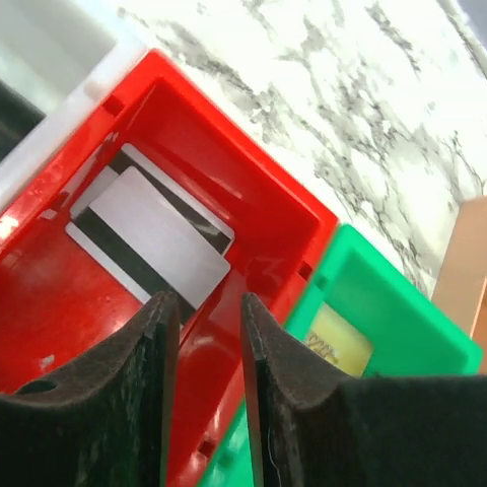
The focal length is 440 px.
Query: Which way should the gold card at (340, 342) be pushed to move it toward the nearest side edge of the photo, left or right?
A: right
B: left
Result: A: right
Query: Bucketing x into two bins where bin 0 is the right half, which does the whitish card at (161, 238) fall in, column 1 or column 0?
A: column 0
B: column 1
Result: B: column 1
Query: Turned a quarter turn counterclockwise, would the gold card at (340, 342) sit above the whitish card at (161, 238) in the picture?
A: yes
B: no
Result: A: yes
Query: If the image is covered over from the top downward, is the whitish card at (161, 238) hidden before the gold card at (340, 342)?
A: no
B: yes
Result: B: yes
